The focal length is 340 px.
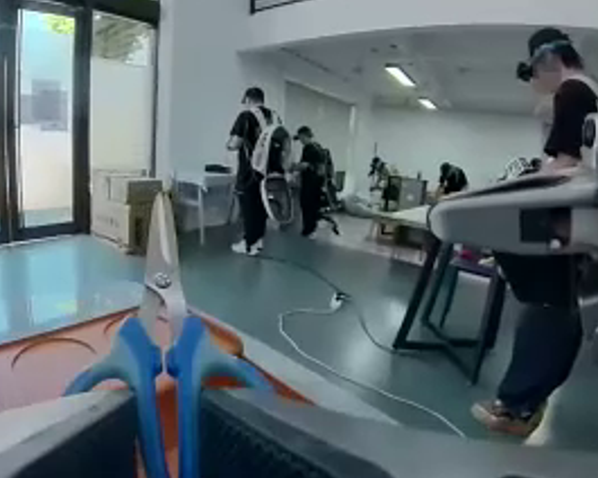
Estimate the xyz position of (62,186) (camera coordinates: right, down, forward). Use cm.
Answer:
(-230.2, -53.8, 278.4)

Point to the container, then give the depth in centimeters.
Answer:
[37,364], 24.2 centimeters

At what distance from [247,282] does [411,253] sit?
2.175 metres

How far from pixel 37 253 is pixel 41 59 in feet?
6.234

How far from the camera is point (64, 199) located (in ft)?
9.307

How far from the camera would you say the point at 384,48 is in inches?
181.70

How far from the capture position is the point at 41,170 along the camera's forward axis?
2.559 metres

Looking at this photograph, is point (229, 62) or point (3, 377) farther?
point (229, 62)

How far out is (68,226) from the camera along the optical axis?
2928 millimetres

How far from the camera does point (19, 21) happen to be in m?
2.015

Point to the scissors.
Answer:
(168,409)

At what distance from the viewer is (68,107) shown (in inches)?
104.96

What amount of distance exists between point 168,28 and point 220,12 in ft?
2.857

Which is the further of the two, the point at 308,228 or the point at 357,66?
the point at 357,66

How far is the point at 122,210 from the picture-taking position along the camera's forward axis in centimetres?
273.8

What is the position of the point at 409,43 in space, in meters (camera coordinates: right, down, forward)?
(1.587, -2.484, 4.330)

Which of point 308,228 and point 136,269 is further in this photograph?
point 308,228

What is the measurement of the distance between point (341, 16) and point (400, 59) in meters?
1.711

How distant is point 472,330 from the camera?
2.343 meters
